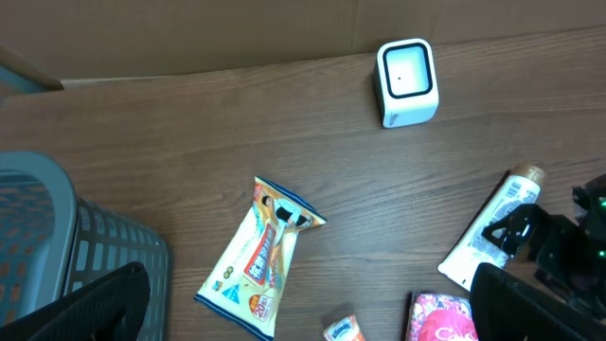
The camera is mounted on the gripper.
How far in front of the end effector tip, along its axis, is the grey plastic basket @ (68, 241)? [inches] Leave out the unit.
5.0

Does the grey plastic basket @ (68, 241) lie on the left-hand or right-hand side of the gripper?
left

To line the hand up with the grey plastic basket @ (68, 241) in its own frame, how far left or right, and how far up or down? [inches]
7.6 left, then 3.5 down

